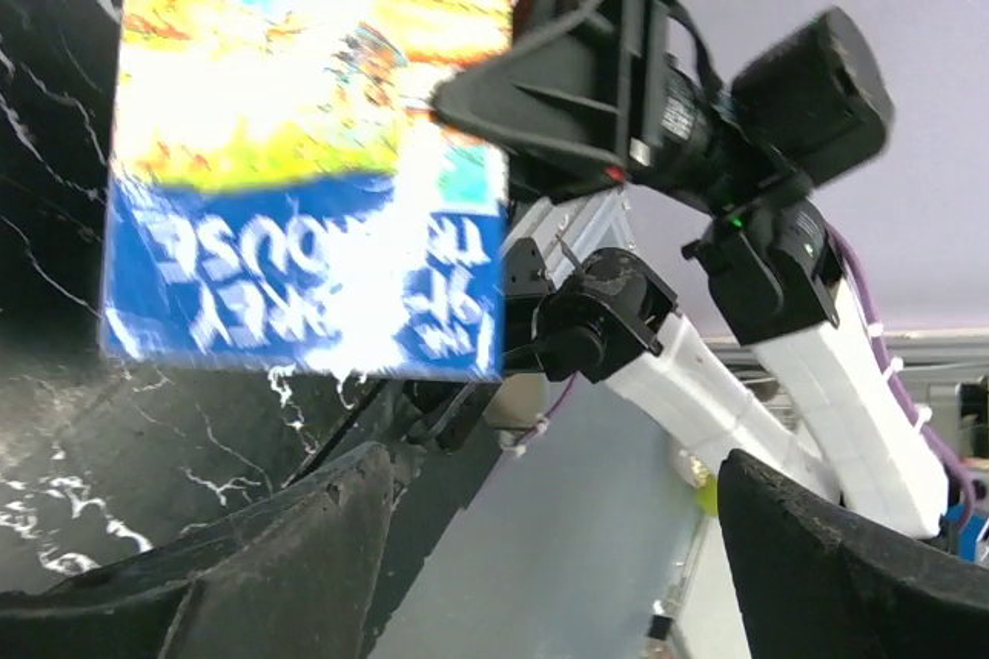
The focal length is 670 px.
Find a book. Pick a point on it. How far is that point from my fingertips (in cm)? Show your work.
Where the fingertips would meet: at (551, 454), depth ~ 14.9 cm
Book: at (304, 234), depth ~ 21.8 cm
Forward = object depth - fingertip depth = 21.8 - 14.9 = 6.9 cm
Right of the fingertips ~ -8.3 cm
Down from the fingertips ~ -6.4 cm
Straight-line distance = sqrt(forward**2 + right**2 + down**2) = sqrt(6.9**2 + (-8.3)**2 + (-6.4)**2) = 12.5 cm
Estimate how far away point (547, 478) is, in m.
0.62
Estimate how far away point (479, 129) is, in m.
0.25
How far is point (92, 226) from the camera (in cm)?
29.7
